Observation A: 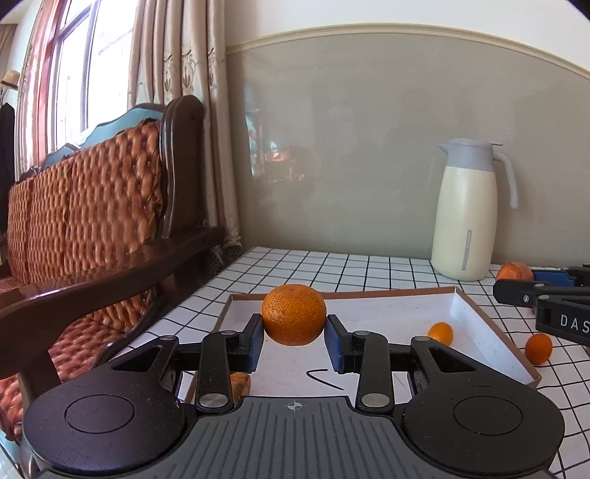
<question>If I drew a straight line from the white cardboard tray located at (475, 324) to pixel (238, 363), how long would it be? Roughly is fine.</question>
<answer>336 millimeters</answer>
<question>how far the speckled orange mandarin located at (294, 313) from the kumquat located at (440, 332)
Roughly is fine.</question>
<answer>247 millimeters</answer>
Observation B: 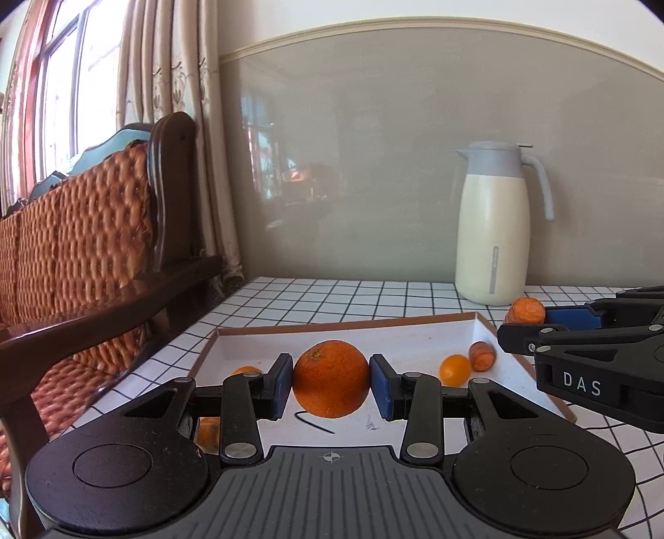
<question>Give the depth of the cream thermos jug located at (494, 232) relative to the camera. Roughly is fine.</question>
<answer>441 millimeters</answer>
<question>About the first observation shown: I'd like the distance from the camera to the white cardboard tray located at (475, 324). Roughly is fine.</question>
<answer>302 millimeters</answer>
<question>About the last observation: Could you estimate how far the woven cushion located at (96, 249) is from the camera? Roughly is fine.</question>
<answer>583 millimeters</answer>
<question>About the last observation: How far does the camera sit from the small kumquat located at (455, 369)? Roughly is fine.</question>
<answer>295 millimeters</answer>
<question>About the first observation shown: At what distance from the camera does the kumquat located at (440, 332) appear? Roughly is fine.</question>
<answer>294 millimeters</answer>
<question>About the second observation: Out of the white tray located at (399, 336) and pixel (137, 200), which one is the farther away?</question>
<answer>pixel (137, 200)</answer>
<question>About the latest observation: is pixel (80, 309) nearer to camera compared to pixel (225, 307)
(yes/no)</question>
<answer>yes</answer>
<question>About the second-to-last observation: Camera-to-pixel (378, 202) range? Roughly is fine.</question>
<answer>620 millimeters</answer>
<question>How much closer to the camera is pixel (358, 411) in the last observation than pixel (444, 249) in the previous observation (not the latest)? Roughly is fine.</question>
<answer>197 millimeters</answer>
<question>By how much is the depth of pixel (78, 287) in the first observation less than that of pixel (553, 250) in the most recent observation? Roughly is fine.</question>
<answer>244 millimeters</answer>
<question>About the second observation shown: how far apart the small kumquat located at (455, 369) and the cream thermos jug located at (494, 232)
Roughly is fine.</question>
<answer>260 millimeters</answer>
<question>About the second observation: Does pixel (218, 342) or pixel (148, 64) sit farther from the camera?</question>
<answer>pixel (148, 64)</answer>
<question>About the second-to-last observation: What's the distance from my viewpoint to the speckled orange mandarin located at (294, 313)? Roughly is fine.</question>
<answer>137 millimeters</answer>
